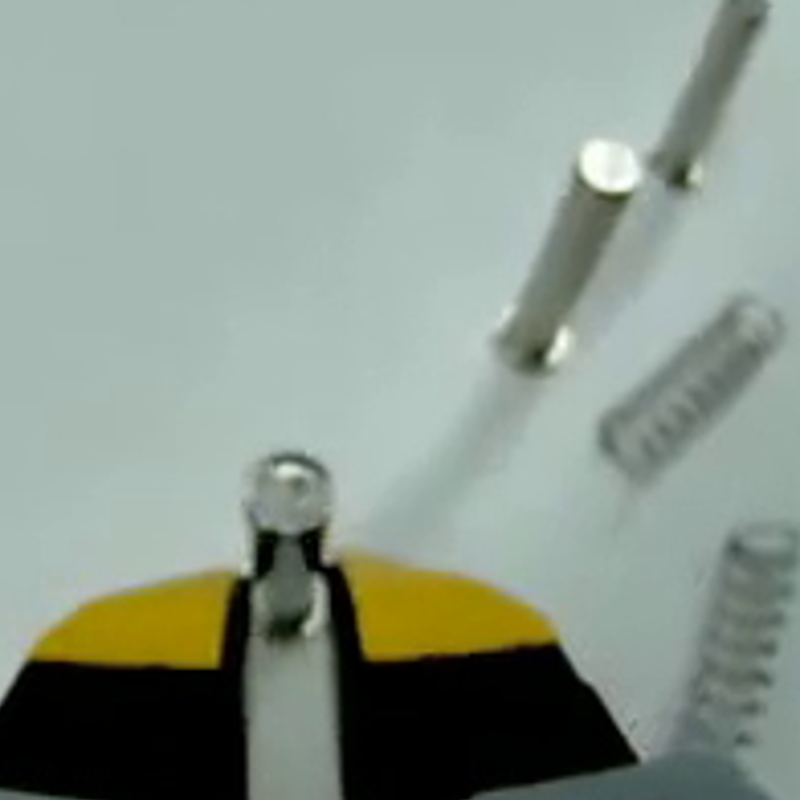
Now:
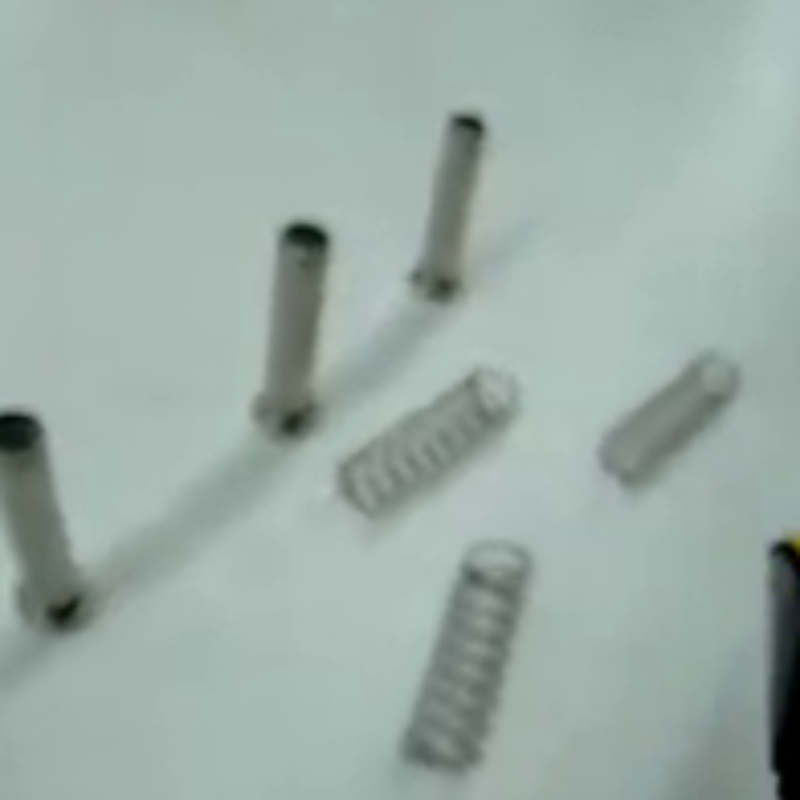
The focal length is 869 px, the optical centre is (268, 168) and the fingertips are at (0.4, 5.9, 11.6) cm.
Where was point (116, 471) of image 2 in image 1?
[354, 413]
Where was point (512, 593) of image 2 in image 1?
[782, 578]
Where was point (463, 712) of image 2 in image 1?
[734, 718]
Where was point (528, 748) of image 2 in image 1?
[787, 752]
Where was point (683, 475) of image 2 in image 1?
out of view
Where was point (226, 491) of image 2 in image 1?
[478, 439]
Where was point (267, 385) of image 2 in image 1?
[516, 316]
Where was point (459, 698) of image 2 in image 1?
[730, 701]
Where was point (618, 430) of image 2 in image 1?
out of view
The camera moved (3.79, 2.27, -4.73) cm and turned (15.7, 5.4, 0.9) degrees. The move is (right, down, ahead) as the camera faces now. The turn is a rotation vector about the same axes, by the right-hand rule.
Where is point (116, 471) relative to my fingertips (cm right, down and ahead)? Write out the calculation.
In image 1: (354, 413)
Lens distortion: large, but it has little effect on this depth
Without the rotation = (354, 413) rotated by (-15.7, -5.4, -0.9) degrees = (283, 696)
Parallax in y = 696 - 471 = 225 px
Pixels from centre = 696 - 168 = 528 px
Depth = (focal length * move down - pixels from centre * move ahead) / parallax = (869 * 2.27 - 528 * (-4.73)) / 225 = (1972.63 - (-2497.44)) / 225 = 4470.07 / 225 = 19.9 cm
Right of the camera ~ -3.7 cm
Down from the camera ~ 7.3 cm
From the fingertips = (right, down, depth) - fingertips = (-3.7, 7.3, 19.9) - (0.4, 5.9, 11.6) = (-4.1, 1.4, 8.3) cm
Between the fingers? no
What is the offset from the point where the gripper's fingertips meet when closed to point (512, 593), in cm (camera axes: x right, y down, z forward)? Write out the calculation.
In image 1: (782, 578)
Lens distortion: too large to triangulate
Depth by eye ~ 17.2 cm
Right of the camera ~ 5.4 cm
Down from the camera ~ 9.5 cm
From the fingertips = (right, down, depth) - fingertips = (5.4, 9.5, 17.2) - (0.4, 5.9, 11.6) = (5.0, 3.6, 5.6) cm
Between the fingers? no
